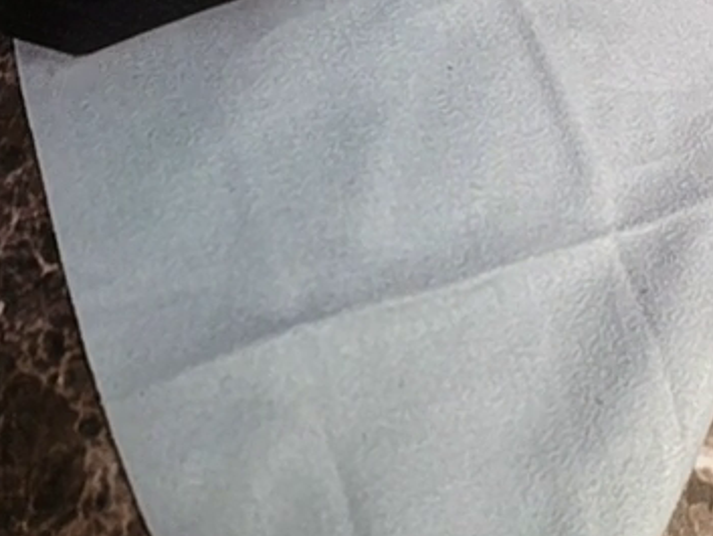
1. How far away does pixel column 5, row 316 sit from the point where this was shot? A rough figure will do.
I'd estimate 0.09m.
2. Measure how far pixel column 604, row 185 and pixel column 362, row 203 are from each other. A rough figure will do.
Close to 0.04m.
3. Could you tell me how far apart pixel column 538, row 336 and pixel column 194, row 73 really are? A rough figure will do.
Straight line: 0.07m.
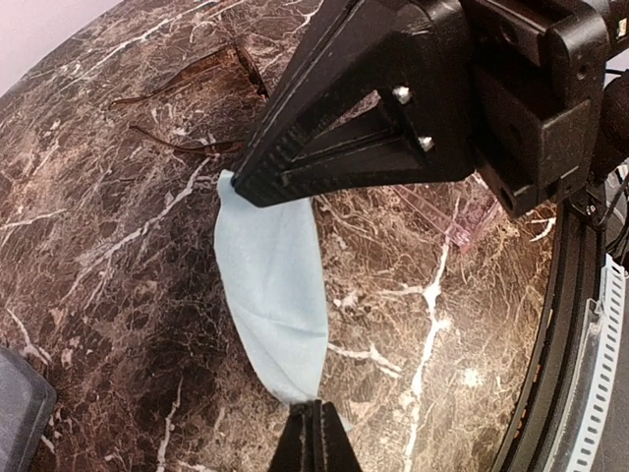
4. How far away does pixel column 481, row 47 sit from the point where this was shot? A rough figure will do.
I'd estimate 0.07m.
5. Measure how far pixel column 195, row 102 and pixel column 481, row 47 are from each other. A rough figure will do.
Close to 0.31m.
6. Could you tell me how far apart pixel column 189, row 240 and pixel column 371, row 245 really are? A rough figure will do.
Straight line: 0.14m.
